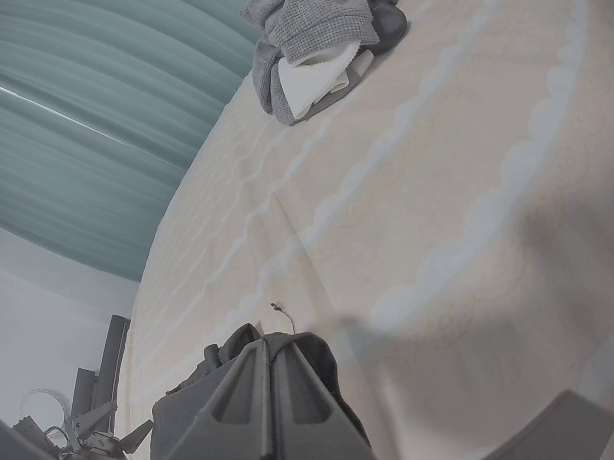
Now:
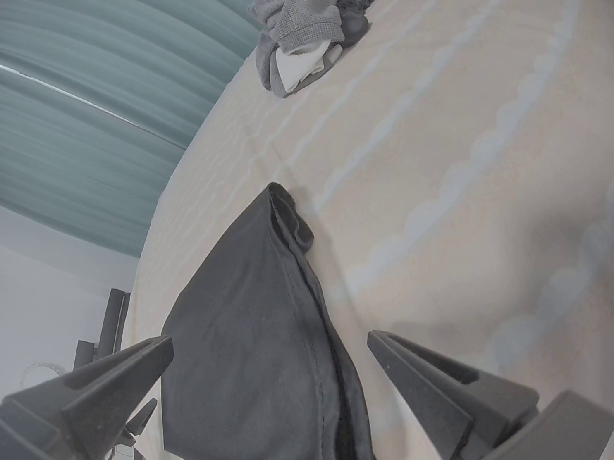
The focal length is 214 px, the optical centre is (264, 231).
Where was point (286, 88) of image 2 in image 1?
[294, 113]
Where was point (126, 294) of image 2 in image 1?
[127, 321]
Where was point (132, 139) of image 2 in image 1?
[131, 164]
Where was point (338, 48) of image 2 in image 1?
[368, 56]
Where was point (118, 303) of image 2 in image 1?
[119, 330]
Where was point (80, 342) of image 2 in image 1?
[80, 370]
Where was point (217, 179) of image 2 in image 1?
[209, 227]
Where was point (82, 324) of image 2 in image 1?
[81, 352]
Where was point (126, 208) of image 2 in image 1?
[126, 233]
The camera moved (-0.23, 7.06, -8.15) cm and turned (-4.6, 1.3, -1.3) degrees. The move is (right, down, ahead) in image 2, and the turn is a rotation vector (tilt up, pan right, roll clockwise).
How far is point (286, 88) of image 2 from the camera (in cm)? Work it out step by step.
In image 1: (294, 113)
Lens distortion: too large to triangulate
Estimated depth ≈ 27.6 cm
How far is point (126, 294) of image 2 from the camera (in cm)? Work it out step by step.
In image 1: (127, 321)
Lens distortion: too large to triangulate
Estimated depth ≈ 212.9 cm
